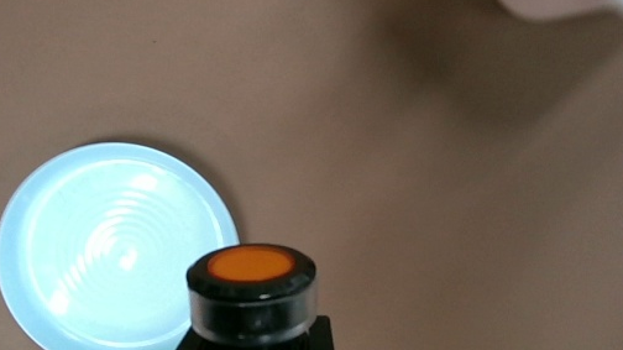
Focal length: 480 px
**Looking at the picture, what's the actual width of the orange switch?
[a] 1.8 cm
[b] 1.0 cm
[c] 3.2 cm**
c

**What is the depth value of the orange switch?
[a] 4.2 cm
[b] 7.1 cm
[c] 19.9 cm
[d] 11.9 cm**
d

